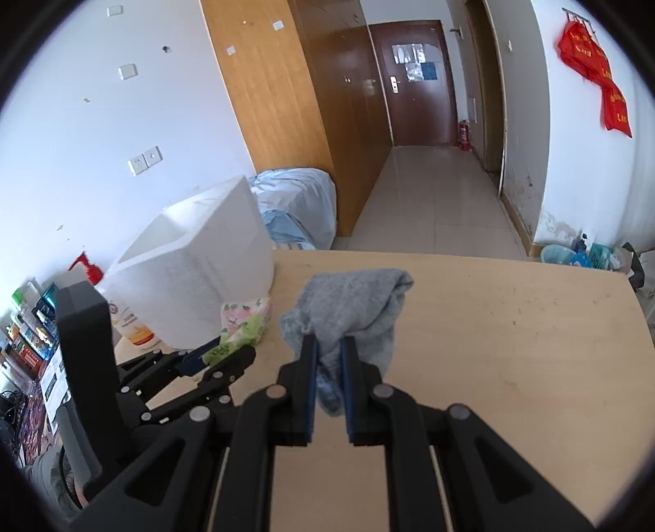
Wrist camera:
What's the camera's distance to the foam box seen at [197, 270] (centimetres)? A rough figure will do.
21 centimeters
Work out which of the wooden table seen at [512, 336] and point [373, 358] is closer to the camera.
Point [373, 358]
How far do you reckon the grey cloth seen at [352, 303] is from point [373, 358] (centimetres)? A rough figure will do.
4 centimeters
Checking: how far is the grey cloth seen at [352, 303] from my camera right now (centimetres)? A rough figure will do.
13 centimeters
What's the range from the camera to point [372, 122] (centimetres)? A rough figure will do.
221 centimeters
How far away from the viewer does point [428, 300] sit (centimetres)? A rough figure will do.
29 centimeters
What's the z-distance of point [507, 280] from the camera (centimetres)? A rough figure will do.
27 centimeters
